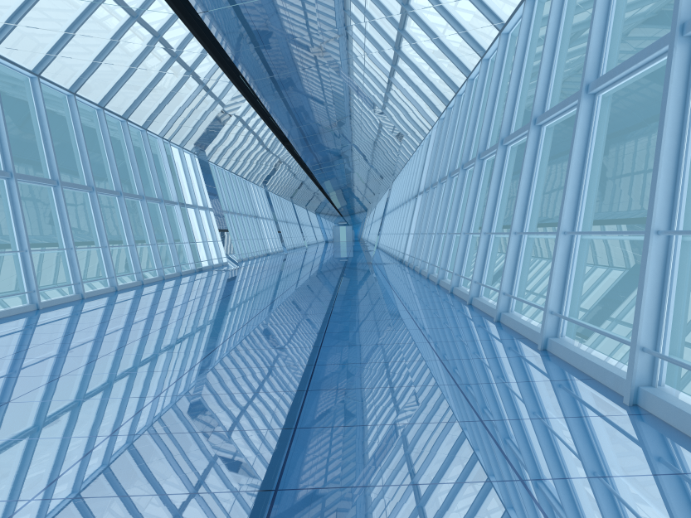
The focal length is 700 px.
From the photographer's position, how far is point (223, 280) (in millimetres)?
18932

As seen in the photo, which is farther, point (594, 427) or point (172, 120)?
point (172, 120)

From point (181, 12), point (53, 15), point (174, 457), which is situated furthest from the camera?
point (53, 15)

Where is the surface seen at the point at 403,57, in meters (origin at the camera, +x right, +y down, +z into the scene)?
(1.08, -3.58, 12.60)

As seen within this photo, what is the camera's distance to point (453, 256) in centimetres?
2191

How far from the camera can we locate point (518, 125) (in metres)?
22.9

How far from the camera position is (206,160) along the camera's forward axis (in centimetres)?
2656

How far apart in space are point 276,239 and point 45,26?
114 feet

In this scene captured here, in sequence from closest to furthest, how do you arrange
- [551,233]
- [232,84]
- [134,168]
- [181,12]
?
[551,233]
[181,12]
[232,84]
[134,168]

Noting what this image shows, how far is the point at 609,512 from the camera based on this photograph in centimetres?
297

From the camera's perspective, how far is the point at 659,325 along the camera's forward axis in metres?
4.50

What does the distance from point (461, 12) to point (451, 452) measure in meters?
8.16

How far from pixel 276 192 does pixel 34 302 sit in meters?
44.6

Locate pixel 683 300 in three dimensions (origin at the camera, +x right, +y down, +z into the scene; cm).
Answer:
(1316, 148, 2930)

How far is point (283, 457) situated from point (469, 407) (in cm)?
131

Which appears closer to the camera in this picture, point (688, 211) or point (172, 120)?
point (172, 120)

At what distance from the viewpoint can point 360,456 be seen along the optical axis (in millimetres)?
3768

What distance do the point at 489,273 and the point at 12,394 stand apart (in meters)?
15.5

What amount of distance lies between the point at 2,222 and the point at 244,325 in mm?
27343

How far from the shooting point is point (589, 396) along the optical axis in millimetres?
4758

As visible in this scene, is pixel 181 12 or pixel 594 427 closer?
pixel 594 427

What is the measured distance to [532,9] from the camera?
10349mm

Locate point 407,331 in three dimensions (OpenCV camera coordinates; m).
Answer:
(0.65, 0.70, 8.03)
